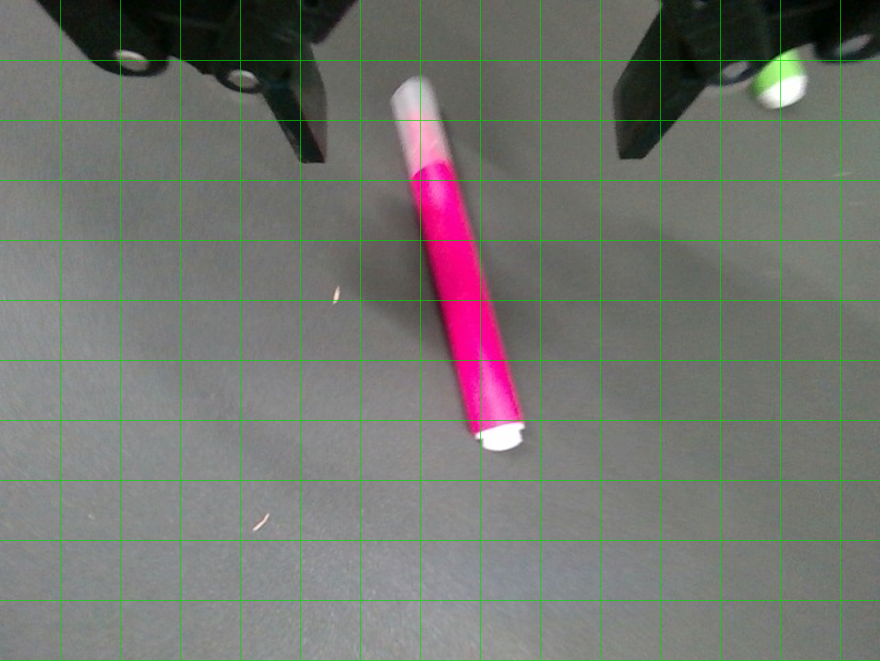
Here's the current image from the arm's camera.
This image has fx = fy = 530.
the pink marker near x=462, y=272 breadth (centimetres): 1.6
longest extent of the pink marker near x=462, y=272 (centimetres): 13.8
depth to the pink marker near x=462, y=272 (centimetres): 17.3
